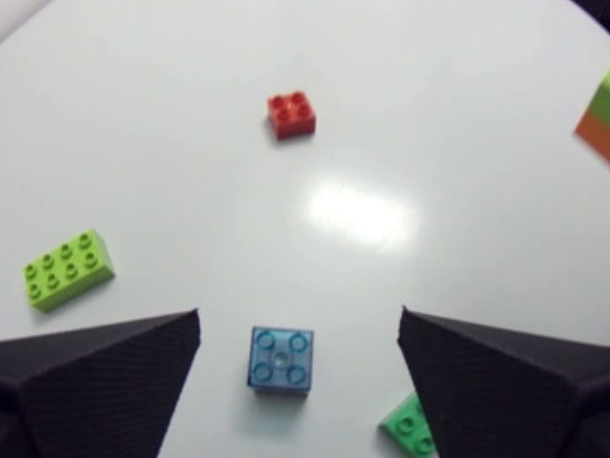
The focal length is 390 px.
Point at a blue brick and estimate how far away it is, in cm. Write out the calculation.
Pixel: (282, 361)
Edge pixels: (250, 357), (311, 363)
Apparent size = sqrt((311 - 250)^2 + (363 - 357)^2) = 61 px
Real size: about 3.0 cm
Distance = focal length * real size / apparent size = 390 * 3.0 / 61 = 19.2 cm
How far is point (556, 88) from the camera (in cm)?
35.9
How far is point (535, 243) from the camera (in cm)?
25.7
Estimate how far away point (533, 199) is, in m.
0.278
